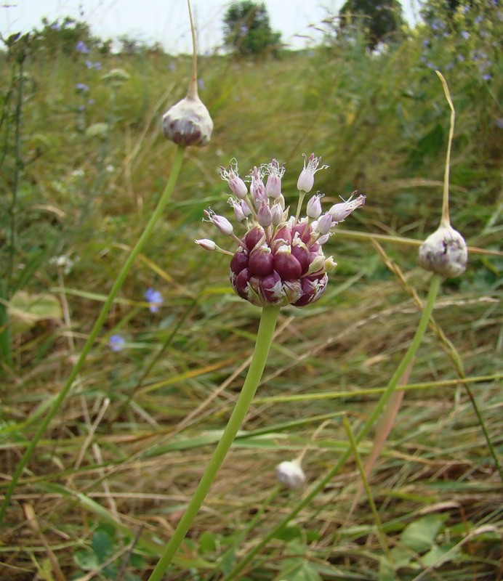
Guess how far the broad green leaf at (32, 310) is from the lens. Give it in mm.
I'd say 712 millimetres.
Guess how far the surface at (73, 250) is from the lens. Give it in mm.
I'd say 849 millimetres.
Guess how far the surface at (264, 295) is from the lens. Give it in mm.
I'd say 335 millimetres.
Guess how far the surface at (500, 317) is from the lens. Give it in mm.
I'd say 879 millimetres.
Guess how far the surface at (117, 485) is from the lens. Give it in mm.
I'd say 627 millimetres.
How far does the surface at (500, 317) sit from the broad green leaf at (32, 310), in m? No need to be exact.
~0.49 metres
